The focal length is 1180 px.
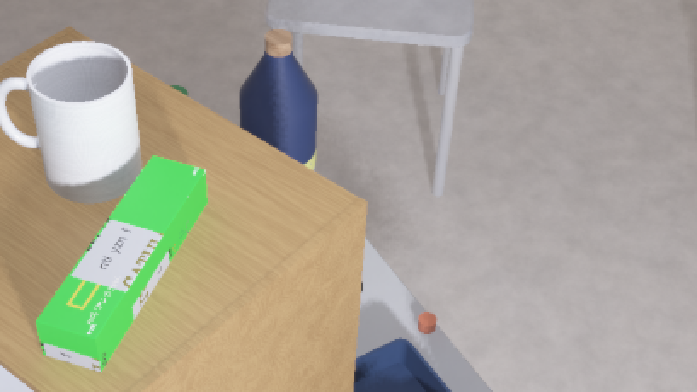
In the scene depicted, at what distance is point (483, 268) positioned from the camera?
2615mm

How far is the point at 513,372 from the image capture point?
2406mm

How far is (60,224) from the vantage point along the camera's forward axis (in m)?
0.978

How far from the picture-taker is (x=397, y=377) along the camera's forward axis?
134.0 centimetres

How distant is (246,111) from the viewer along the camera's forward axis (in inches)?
51.97
